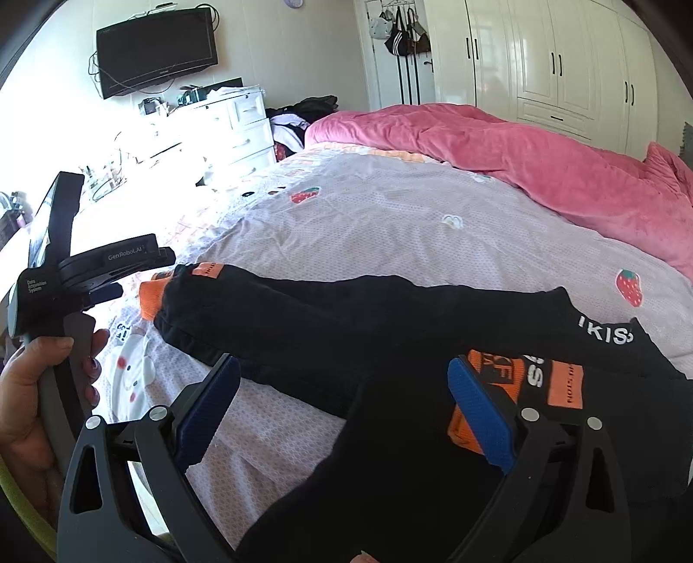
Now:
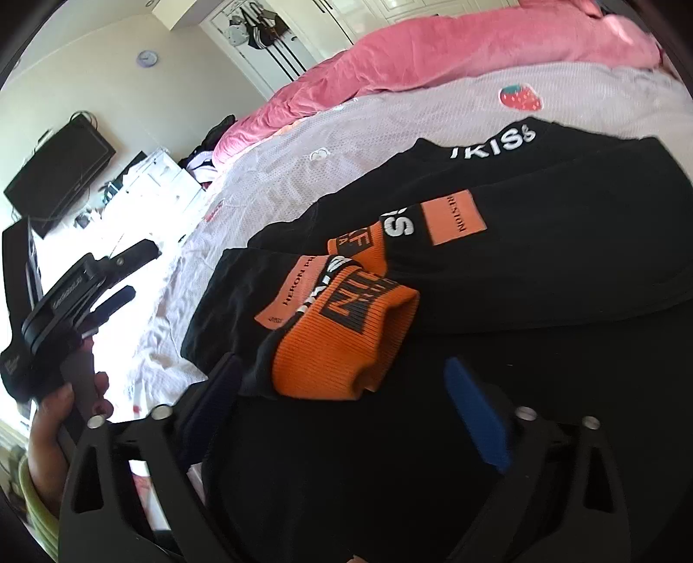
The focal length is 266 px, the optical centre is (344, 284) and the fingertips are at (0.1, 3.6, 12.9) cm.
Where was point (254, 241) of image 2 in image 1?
[373, 285]
